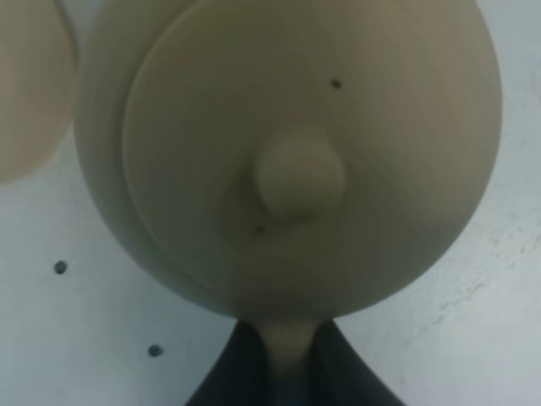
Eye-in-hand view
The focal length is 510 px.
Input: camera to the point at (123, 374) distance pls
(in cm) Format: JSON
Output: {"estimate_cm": 26.5}
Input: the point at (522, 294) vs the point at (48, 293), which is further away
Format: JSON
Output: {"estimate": "point at (48, 293)"}
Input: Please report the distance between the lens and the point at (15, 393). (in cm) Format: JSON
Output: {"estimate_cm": 27.9}
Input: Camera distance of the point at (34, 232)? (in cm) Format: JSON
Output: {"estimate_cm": 26.2}
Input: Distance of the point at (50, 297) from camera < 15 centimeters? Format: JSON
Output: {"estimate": false}
